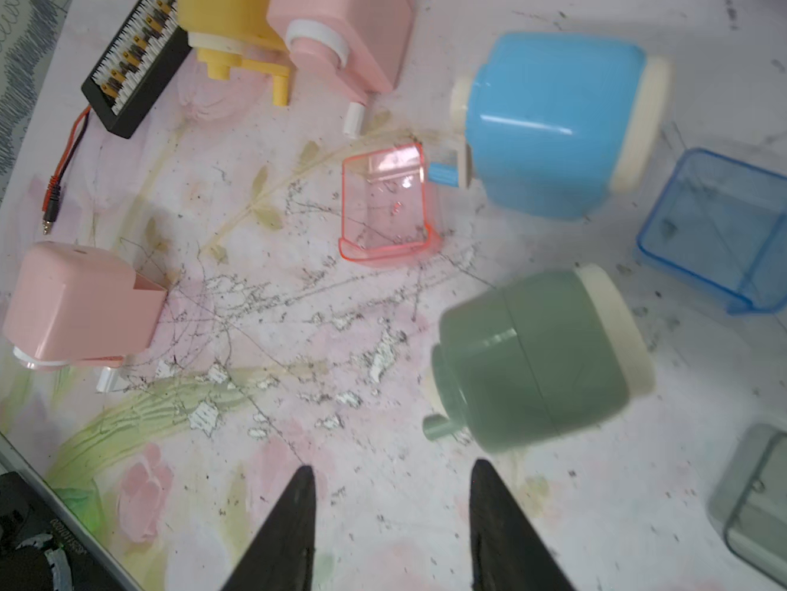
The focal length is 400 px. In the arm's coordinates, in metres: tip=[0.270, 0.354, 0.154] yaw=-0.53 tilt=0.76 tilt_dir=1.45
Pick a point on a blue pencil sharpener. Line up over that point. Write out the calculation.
Blue pencil sharpener: pixel (557, 121)
Spot straight below the gripper: (476, 412)
Offset right in the image ≈ 0.047 m
Offset up in the image ≈ 0.108 m
Image right, in the arm's axes = (cos(yaw), sin(yaw)) = (cos(-0.53), sin(-0.53)) = (0.863, -0.506)
Image up, in the arm's axes = (-sin(yaw), cos(yaw)) = (0.506, 0.863)
Move = offset right × image right + offset up × image up = 0.047 × (0.863, -0.506) + 0.108 × (0.506, 0.863) = (0.095, 0.069) m
Target = tip + move = (0.270, 0.354) + (0.095, 0.069) = (0.365, 0.423) m
Distance to move = √(0.095² + 0.069²) = 0.117 m
Lined up to begin with (within 0.02 m)? 0.117 ≥ 0.02, so no
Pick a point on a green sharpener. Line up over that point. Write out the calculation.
Green sharpener: pixel (531, 354)
Spot straight below the gripper: (476, 412)
Offset right in the image ≈ 0.033 m
Offset up in the image ≈ 0.030 m
Image right, in the arm's axes = (cos(yaw), sin(yaw)) = (cos(-0.53), sin(-0.53)) = (0.863, -0.506)
Image up, in the arm's axes = (-sin(yaw), cos(yaw)) = (0.506, 0.863)
Move = offset right × image right + offset up × image up = 0.033 × (0.863, -0.506) + 0.030 × (0.506, 0.863) = (0.044, 0.009) m
Target = tip + move = (0.270, 0.354) + (0.044, 0.009) = (0.314, 0.363) m
Distance to move = √(0.044² + 0.009²) = 0.045 m
Lined up to begin with (within 0.02 m)? 0.045 ≥ 0.02, so no
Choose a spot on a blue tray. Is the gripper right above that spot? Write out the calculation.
Blue tray: pixel (740, 226)
Spot straight below the gripper: (476, 412)
Offset right in the image ≈ 0.129 m
Offset up in the image ≈ 0.086 m
Image right, in the arm's axes = (cos(yaw), sin(yaw)) = (cos(-0.53), sin(-0.53)) = (0.863, -0.506)
Image up, in the arm's axes = (-sin(yaw), cos(yaw)) = (0.506, 0.863)
Move = offset right × image right + offset up × image up = 0.129 × (0.863, -0.506) + 0.086 × (0.506, 0.863) = (0.155, 0.009) m
Target = tip + move = (0.270, 0.354) + (0.155, 0.009) = (0.425, 0.363) m
Distance to move = √(0.155² + 0.009²) = 0.155 m
Lined up (within 0.02 m)? 0.155 ≥ 0.02, so no
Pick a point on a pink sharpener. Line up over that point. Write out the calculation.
Pink sharpener: pixel (77, 305)
Spot straight below the gripper: (476, 412)
Offset right in the image ≈ -0.243 m
Offset up in the image ≈ 0.056 m
Image right, in the arm's axes = (cos(yaw), sin(yaw)) = (cos(-0.53), sin(-0.53)) = (0.863, -0.506)
Image up, in the arm's axes = (-sin(yaw), cos(yaw)) = (0.506, 0.863)
Move = offset right × image right + offset up × image up = -0.243 × (0.863, -0.506) + 0.056 × (0.506, 0.863) = (-0.181, 0.171) m
Target = tip + move = (0.270, 0.354) + (-0.181, 0.171) = (0.089, 0.525) m
Distance to move = √((-0.181)² + 0.171²) = 0.249 m
Lined up to begin with (within 0.02 m)? 0.249 ≥ 0.02, so no
